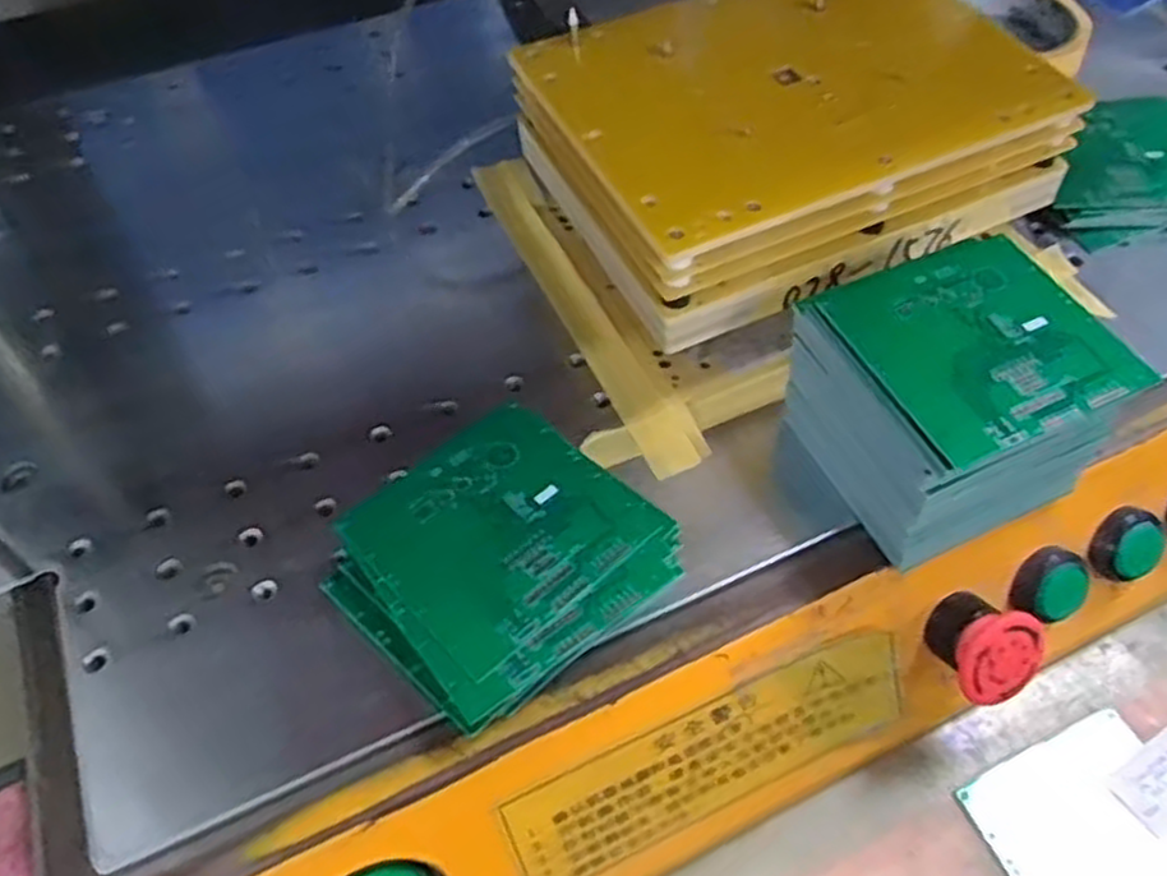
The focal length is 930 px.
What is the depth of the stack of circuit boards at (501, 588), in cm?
33.4
